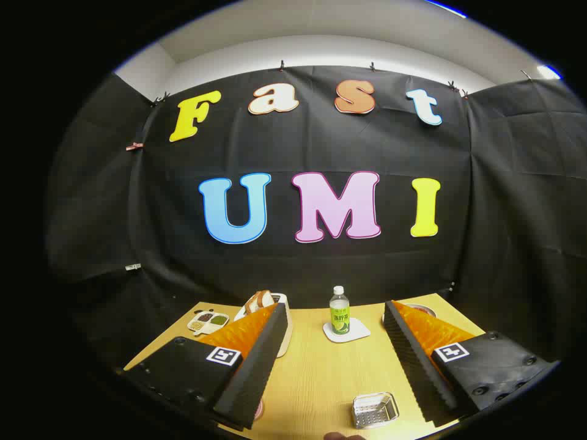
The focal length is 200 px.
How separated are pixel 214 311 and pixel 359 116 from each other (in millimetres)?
1210

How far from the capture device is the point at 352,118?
0.747 metres

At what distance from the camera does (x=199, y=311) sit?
2.609 ft

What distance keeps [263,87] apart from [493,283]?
5.194 feet

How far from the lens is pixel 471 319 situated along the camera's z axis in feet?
1.972

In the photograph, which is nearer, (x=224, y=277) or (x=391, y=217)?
(x=391, y=217)

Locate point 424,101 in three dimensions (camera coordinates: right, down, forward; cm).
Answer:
(61.8, -73.5, 69.4)

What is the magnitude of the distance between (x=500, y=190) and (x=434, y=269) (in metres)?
0.570

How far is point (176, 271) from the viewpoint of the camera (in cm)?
91.4

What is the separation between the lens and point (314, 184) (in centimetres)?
77.9

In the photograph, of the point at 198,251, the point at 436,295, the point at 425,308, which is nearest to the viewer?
the point at 425,308

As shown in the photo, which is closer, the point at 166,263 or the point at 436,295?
the point at 436,295

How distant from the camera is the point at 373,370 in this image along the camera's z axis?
0.344 m

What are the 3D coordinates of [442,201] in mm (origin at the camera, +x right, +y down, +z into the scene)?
(666, -108, 725)

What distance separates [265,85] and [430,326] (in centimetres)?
112.7

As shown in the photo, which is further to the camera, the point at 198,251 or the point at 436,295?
the point at 198,251

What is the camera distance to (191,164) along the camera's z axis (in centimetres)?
84.8

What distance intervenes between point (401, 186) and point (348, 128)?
37.0 centimetres

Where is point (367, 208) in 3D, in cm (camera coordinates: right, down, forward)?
(29.4, -5.4, 76.0)

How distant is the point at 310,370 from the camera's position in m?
0.389

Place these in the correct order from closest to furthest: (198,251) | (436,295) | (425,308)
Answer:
(425,308), (436,295), (198,251)

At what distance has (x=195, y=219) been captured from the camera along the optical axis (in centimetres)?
86.4

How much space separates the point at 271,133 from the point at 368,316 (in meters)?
0.945
